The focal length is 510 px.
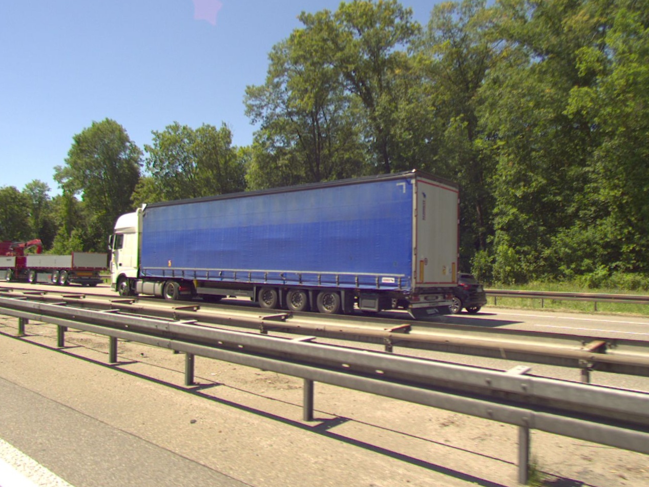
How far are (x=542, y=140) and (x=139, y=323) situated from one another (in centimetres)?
3611

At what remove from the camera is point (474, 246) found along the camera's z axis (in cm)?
1232

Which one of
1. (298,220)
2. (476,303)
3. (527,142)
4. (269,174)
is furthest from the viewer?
(269,174)

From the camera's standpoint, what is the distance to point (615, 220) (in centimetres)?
3303

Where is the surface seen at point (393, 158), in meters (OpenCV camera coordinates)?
(6.33, -7.61, 47.15)

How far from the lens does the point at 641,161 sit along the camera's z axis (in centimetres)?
3218

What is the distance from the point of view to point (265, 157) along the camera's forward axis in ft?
188

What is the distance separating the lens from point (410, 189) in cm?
1354

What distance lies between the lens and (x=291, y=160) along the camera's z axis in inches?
2204

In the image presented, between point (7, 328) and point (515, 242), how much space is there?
489 inches

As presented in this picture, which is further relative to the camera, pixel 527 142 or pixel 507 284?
pixel 527 142

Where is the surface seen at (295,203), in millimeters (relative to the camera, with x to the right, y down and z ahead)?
(-919, -1234, 16247)

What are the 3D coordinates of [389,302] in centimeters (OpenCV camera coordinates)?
(175, 154, 1387)

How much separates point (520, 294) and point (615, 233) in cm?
2296

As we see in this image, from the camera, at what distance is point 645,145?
34.5 meters

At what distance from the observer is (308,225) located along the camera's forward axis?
15.9 meters

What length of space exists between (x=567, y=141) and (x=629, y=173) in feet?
28.6

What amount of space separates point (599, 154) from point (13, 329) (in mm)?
34691

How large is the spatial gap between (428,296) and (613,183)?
2489cm

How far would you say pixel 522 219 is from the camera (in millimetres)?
14003

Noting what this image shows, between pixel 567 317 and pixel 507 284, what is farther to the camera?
pixel 567 317

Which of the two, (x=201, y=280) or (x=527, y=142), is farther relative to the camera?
(x=527, y=142)

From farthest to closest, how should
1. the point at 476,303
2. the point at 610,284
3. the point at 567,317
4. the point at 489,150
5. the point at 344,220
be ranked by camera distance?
the point at 489,150 → the point at 610,284 → the point at 567,317 → the point at 344,220 → the point at 476,303
